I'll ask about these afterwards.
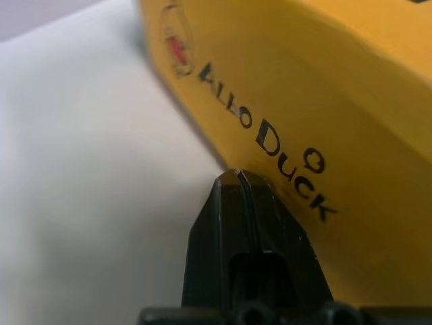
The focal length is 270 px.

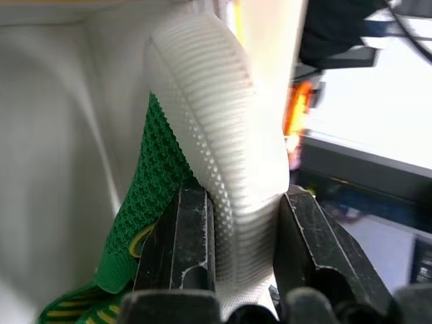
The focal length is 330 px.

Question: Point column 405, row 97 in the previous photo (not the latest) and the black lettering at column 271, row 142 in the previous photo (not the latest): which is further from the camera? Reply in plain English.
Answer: Between point column 405, row 97 in the previous photo (not the latest) and the black lettering at column 271, row 142 in the previous photo (not the latest), the one lying at greater depth is the black lettering at column 271, row 142 in the previous photo (not the latest).

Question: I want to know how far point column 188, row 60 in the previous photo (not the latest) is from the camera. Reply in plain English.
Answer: The camera is separated from point column 188, row 60 in the previous photo (not the latest) by 10.3 centimeters.

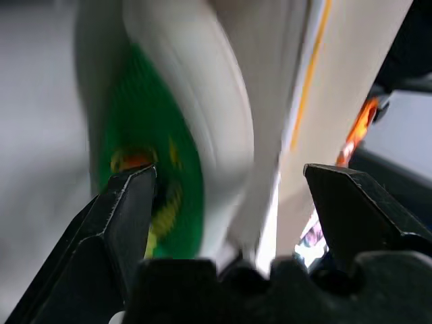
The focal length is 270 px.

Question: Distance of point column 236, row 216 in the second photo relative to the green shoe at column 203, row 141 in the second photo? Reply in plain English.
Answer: The Euclidean distance from the green shoe at column 203, row 141 in the second photo to point column 236, row 216 in the second photo measures 1.9 centimeters.

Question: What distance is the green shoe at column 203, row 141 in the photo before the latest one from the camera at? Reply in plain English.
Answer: The green shoe at column 203, row 141 in the photo before the latest one is at a depth of 7.5 centimeters.

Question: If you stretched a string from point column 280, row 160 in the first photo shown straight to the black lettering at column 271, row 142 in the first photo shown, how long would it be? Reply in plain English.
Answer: The Euclidean distance from point column 280, row 160 in the first photo shown to the black lettering at column 271, row 142 in the first photo shown measures 0.6 centimeters.

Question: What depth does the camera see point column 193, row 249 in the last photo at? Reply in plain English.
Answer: Point column 193, row 249 in the last photo appears at a camera distance of 11.2 centimeters.

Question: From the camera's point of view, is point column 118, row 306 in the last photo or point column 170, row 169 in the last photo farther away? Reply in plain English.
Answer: Between point column 170, row 169 in the last photo and point column 118, row 306 in the last photo, the object deeper in the scene is point column 170, row 169 in the last photo.

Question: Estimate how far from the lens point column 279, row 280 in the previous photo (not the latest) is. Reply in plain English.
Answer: Point column 279, row 280 in the previous photo (not the latest) is at a depth of 7.8 centimeters.

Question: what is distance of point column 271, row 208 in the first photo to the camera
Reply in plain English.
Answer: The camera is separated from point column 271, row 208 in the first photo by 6.9 centimeters.

